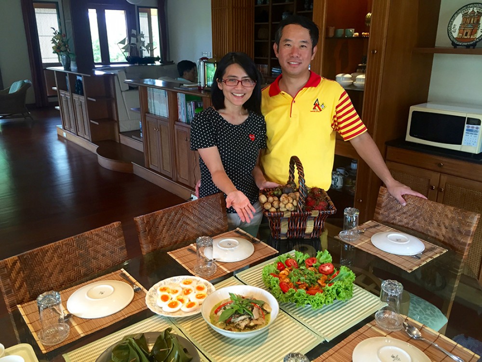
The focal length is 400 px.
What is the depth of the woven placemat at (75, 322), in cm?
116.1
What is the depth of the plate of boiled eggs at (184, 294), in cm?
121.6
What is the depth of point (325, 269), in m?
1.273
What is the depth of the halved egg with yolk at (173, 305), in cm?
116.6
